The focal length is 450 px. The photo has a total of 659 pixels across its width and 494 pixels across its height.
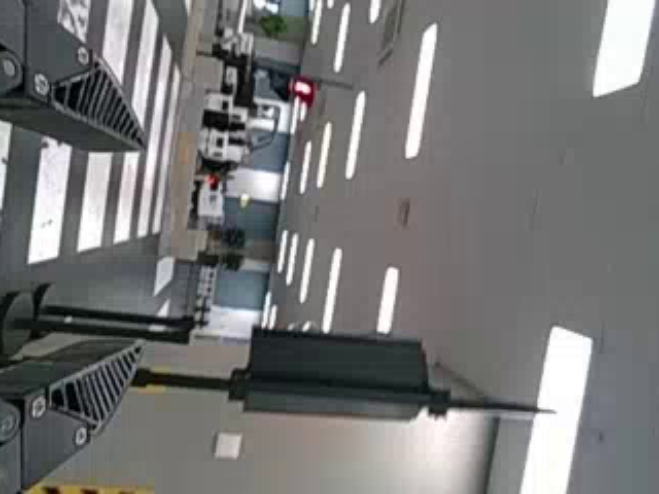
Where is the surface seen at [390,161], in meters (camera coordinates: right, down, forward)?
(0.663, -0.949, 5.007)

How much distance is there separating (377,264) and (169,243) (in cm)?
318.2

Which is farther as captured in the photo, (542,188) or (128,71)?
(128,71)

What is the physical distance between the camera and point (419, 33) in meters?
4.655

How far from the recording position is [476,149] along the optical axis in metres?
3.283

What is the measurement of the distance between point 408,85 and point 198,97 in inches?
130.67

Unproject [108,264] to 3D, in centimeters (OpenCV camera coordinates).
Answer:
(-187.2, 14.9, 363.1)

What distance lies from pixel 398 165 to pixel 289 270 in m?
6.037

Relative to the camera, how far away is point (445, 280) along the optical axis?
11.369 ft

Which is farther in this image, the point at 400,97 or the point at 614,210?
the point at 400,97

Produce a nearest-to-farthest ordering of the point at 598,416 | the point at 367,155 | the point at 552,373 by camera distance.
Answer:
the point at 598,416 → the point at 552,373 → the point at 367,155

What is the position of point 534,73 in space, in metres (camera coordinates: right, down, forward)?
(1.220, -1.044, 2.748)

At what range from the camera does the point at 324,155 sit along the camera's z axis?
341.41 inches

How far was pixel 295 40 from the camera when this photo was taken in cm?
1066.1

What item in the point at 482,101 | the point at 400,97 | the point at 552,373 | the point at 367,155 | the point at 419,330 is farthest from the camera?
the point at 367,155

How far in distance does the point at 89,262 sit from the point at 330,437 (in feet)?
6.943

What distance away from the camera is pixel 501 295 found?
277.9 cm

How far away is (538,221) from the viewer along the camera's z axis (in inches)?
100.29

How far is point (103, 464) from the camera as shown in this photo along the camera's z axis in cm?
217.0

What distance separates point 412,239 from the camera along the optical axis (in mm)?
4158

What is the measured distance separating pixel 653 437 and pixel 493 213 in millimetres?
1539

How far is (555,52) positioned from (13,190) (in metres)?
2.924

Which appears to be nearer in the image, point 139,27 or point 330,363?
point 330,363
